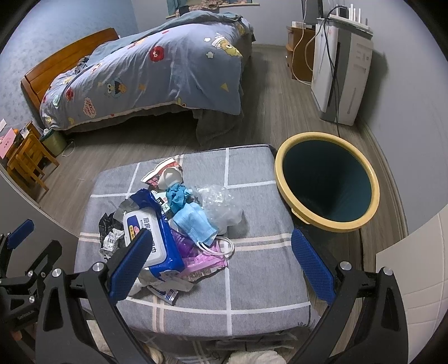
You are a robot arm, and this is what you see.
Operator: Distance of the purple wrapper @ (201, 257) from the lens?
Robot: 26.9 cm.
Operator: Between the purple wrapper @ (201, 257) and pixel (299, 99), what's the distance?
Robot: 115.8 cm.
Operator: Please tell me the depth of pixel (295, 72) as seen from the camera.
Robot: 116.0 cm.
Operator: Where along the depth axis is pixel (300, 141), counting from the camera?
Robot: 38.1 cm.
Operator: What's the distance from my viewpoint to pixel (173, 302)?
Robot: 23.5 cm.
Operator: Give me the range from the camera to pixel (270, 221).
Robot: 30.2 cm.
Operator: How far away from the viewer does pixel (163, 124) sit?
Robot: 96.6 cm.
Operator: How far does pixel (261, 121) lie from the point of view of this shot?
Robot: 86.6 cm.
